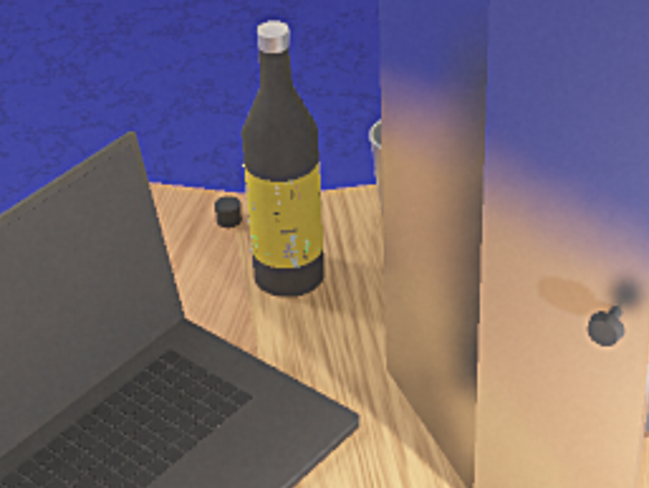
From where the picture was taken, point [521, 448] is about 130 centimeters away.
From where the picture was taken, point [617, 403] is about 121 centimeters away.
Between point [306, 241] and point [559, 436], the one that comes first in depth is point [559, 436].
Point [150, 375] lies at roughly 151 centimeters from the camera.
